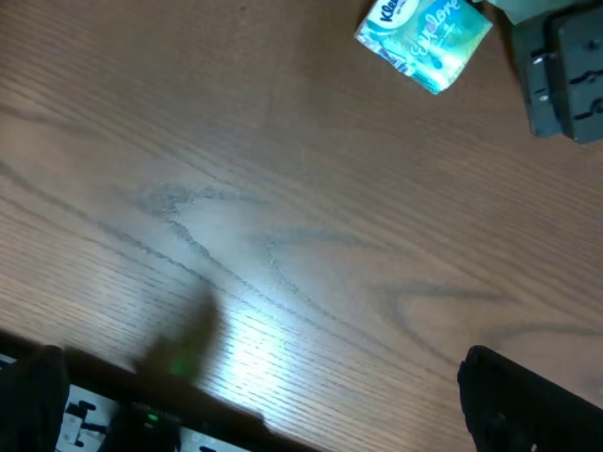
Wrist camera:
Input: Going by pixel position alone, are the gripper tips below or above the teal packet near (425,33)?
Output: Below.
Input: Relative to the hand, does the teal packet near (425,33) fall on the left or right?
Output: Right.
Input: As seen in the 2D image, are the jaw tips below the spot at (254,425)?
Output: No.
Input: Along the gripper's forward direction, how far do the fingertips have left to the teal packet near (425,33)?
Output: About 0.226 m.
